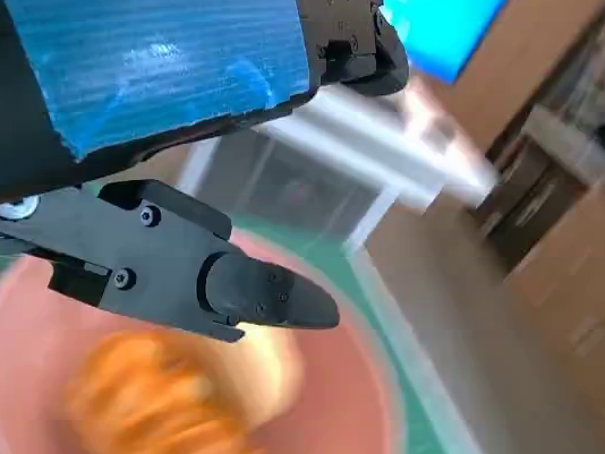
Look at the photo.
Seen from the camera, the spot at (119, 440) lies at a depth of 19.0 centimetres.
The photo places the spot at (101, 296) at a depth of 8.1 centimetres.
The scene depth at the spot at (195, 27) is 6.4 centimetres.
